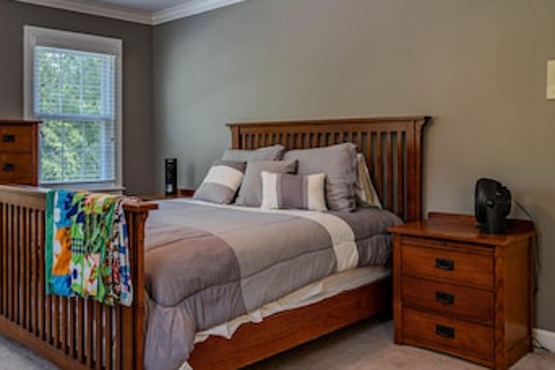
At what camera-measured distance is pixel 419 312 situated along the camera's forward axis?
10.3 feet

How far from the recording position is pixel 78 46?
4.73 metres

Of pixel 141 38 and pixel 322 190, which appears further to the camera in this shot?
pixel 141 38

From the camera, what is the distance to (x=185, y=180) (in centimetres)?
519

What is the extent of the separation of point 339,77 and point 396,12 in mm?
595

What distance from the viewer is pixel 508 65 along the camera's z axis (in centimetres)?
325

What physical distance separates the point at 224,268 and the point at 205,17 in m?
3.21

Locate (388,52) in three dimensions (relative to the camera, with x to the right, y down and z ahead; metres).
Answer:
(0.74, -0.90, 3.73)

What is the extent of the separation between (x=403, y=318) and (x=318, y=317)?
53 cm

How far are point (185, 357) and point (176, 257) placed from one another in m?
0.38

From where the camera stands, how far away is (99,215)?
2.05 meters

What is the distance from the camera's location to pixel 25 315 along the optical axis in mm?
2655

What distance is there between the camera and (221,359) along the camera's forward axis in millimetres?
2397

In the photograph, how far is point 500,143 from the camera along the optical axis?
130 inches

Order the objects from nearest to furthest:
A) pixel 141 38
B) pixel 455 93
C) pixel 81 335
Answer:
pixel 81 335, pixel 455 93, pixel 141 38

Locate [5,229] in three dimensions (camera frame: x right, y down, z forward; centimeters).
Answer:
(-144, 24, 273)

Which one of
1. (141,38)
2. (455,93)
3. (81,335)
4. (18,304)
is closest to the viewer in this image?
(81,335)

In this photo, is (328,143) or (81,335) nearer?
(81,335)

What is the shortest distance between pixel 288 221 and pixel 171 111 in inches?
108

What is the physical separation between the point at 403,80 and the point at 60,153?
2.99 m

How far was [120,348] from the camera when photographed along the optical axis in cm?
205

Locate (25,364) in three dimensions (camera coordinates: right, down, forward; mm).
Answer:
(-1276, 905, 2663)
